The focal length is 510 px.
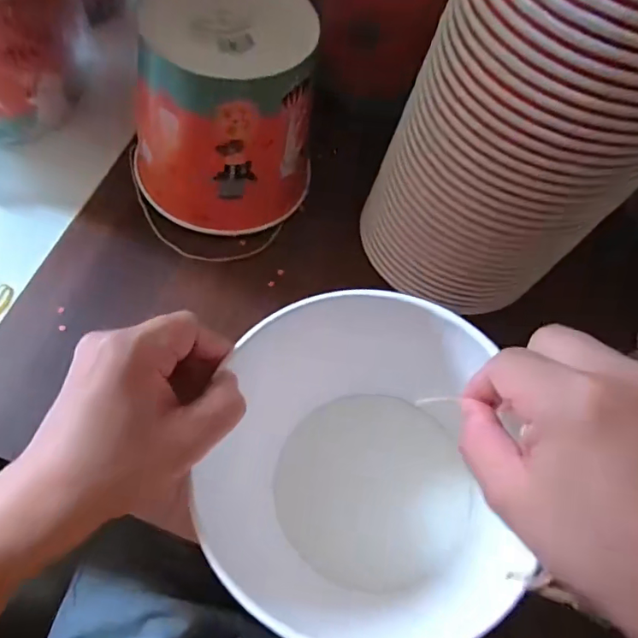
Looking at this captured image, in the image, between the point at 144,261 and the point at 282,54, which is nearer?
the point at 282,54

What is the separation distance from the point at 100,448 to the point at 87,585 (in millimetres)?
396

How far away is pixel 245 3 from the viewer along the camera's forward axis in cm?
39.0

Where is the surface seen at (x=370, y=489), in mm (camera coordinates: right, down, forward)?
(34, 116, 340)

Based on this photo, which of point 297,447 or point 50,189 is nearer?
point 297,447

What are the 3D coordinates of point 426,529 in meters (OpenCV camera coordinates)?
(0.069, 0.138, 0.328)

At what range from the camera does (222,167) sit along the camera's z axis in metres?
0.395

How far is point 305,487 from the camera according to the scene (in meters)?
0.340

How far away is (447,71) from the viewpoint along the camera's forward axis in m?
0.360

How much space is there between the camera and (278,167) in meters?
0.412

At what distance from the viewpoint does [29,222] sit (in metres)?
0.448

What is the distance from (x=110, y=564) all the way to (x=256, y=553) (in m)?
0.275

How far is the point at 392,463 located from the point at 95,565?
37.2 cm

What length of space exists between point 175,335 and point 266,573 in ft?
0.607

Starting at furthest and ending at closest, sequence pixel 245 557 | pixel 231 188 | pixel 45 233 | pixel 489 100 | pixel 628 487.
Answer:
pixel 45 233, pixel 231 188, pixel 489 100, pixel 245 557, pixel 628 487

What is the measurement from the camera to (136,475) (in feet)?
0.691

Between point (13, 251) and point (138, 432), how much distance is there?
0.318 m

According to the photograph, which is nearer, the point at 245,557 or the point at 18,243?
the point at 245,557

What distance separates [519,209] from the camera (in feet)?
1.281

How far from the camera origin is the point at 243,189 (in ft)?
1.349

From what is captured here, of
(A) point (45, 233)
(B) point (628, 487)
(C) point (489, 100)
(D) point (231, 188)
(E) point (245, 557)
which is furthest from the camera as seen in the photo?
(A) point (45, 233)

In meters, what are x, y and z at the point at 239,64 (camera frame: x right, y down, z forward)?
(-0.058, -0.175, 0.368)

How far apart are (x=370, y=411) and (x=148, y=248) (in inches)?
9.29
